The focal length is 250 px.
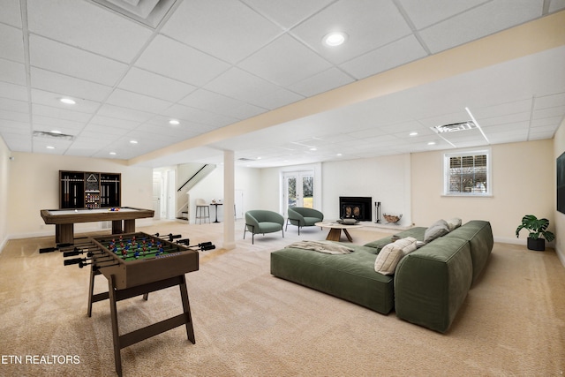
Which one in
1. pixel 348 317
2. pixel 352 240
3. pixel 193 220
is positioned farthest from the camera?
pixel 193 220

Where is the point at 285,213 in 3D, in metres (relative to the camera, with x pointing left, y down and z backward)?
(-0.13, 1.08, -11.13)

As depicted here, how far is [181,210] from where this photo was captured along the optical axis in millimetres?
11188

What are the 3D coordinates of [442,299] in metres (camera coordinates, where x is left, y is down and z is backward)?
(-1.39, 0.97, -2.22)

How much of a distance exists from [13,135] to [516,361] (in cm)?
812

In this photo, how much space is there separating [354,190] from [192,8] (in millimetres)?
7789

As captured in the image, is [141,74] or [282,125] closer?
[141,74]

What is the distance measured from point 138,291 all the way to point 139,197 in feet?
27.1

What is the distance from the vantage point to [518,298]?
296 cm

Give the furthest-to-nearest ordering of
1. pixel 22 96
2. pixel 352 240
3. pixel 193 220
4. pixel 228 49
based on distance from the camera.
pixel 193 220 → pixel 352 240 → pixel 22 96 → pixel 228 49

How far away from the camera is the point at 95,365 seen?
73.2 inches

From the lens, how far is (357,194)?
864 cm

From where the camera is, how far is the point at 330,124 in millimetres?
3746

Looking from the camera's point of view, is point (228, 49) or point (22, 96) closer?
point (228, 49)

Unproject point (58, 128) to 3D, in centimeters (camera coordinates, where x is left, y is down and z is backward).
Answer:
(402, -108, -458)

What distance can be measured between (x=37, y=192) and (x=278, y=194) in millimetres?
7917

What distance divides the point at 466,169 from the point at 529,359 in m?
5.94

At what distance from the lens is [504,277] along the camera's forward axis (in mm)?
3680

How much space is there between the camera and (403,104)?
2.95 m

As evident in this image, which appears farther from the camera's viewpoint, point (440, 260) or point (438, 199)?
point (438, 199)

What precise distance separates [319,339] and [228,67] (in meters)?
2.61

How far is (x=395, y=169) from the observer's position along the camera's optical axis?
25.5 feet

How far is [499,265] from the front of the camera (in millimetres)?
4281
